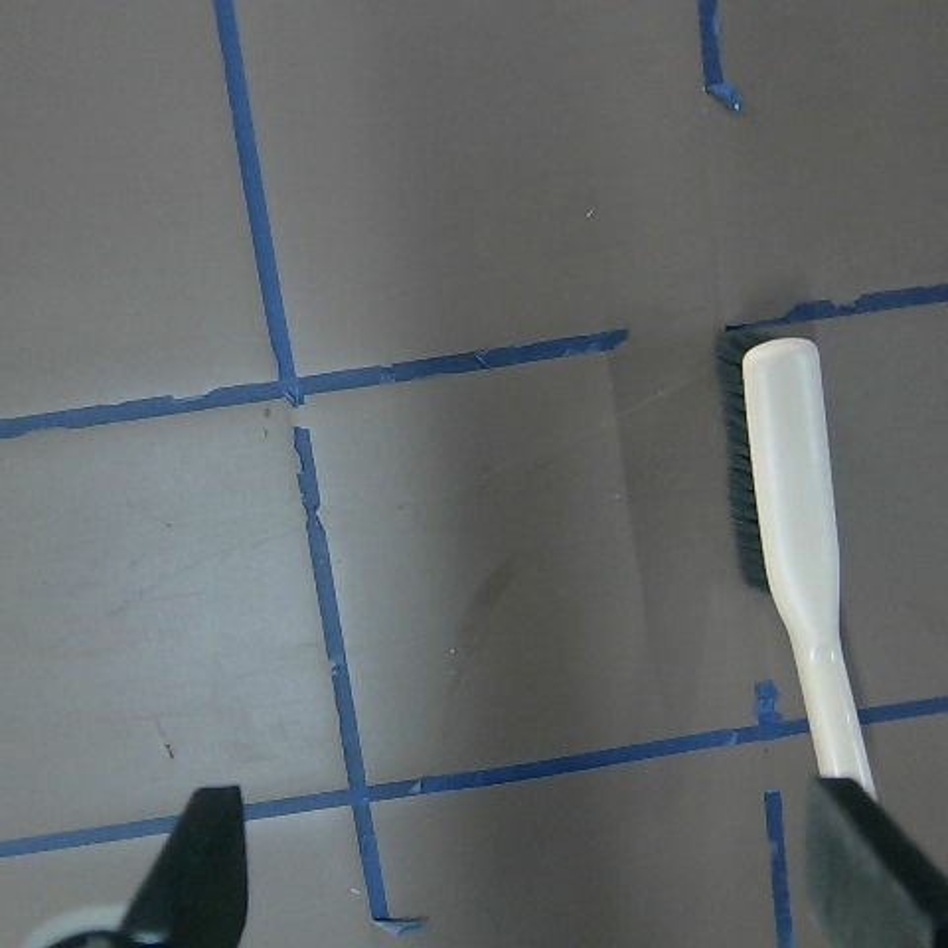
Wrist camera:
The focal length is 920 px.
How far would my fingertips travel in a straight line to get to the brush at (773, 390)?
0.346 m
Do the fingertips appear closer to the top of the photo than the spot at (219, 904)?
yes
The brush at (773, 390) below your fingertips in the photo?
no
